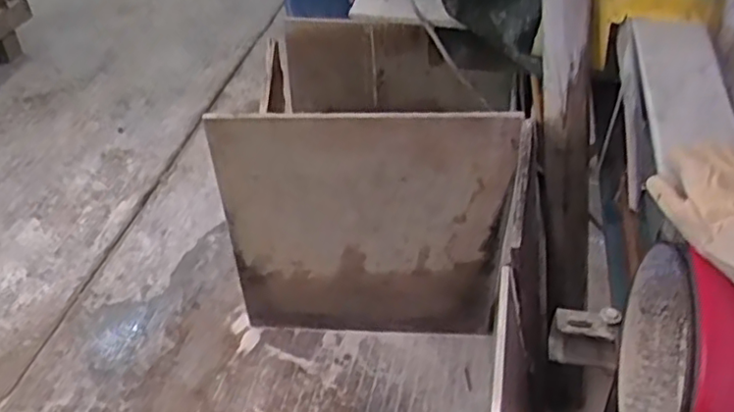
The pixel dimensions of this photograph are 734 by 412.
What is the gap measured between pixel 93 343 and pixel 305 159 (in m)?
0.737

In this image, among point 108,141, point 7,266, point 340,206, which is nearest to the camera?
point 340,206

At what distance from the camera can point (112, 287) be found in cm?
159.8

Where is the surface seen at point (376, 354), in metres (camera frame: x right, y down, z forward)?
(0.021, 0.337, 1.455)

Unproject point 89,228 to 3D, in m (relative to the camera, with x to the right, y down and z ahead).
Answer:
(-0.756, 0.060, 1.753)

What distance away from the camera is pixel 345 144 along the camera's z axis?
1.116 metres

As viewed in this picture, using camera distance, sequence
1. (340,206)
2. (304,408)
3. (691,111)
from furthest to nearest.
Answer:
(304,408) → (340,206) → (691,111)

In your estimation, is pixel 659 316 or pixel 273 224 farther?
pixel 273 224

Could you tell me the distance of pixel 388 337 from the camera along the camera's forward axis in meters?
1.477

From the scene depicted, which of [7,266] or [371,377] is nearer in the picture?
[371,377]

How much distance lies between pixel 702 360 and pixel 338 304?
0.911m

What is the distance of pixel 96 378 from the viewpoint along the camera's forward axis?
142.1cm

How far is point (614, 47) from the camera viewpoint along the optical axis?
3.532 feet

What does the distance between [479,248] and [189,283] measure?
29.51 inches

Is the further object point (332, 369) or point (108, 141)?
point (108, 141)

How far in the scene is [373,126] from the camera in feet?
3.549

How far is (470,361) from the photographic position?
1415 mm

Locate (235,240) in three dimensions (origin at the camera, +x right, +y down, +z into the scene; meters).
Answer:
(-0.271, 0.072, 1.332)

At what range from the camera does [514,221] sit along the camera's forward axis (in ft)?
3.030

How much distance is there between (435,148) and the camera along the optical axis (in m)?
1.118

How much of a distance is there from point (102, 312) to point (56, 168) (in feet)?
1.967

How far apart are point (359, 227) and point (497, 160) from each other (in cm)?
30.4

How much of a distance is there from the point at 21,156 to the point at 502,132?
154.9cm
